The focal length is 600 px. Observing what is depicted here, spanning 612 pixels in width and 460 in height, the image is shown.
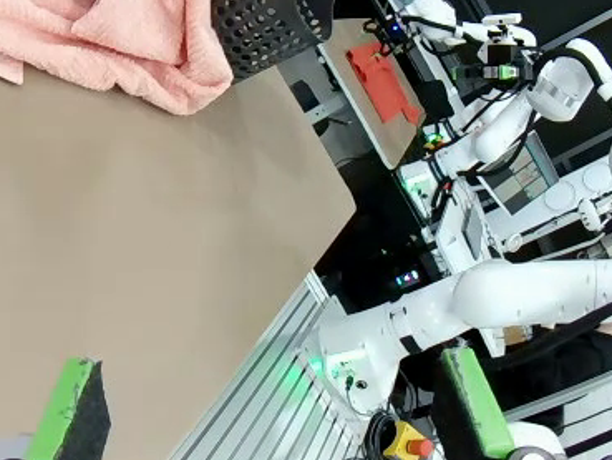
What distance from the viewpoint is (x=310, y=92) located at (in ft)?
8.779

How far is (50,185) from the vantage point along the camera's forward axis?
0.561 metres

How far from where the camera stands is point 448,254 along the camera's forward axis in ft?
7.066

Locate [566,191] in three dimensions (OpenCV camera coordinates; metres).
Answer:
(1.458, -0.201, 3.156)

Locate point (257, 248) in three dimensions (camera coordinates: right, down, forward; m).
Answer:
(-0.068, 0.026, 0.854)

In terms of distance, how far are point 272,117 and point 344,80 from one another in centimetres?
98.9

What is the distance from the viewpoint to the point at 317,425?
105.1 cm

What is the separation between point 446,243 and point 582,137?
3003 mm

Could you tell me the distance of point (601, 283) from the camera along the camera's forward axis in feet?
2.972

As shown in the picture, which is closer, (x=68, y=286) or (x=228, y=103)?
(x=68, y=286)

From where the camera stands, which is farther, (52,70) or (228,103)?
(228,103)

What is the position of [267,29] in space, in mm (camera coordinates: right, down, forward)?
(-57, -309, 891)

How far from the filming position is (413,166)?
2.186m

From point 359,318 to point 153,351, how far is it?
61.3 centimetres

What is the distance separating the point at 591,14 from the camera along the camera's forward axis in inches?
167.11

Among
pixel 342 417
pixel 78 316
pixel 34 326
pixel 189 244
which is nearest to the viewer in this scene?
pixel 34 326

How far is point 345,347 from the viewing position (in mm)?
1127

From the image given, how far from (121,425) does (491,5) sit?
4.726m

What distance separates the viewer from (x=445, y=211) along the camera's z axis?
7.769ft

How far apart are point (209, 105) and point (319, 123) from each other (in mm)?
1494

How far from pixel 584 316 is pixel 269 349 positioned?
0.543 metres

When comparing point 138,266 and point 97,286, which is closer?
point 97,286

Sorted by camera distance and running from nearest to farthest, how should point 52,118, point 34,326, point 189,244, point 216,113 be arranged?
point 34,326 → point 52,118 → point 189,244 → point 216,113
